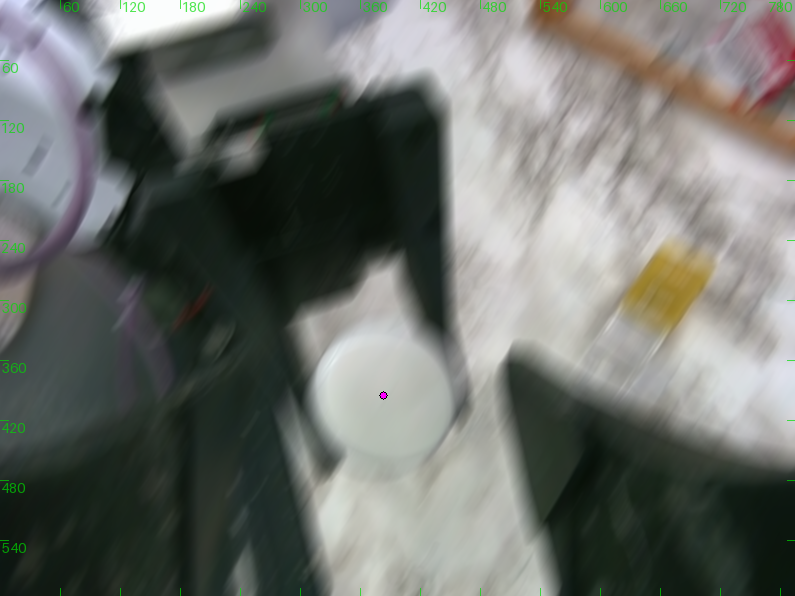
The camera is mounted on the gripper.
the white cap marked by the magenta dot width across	4.2 cm
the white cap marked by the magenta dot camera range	13.7 cm
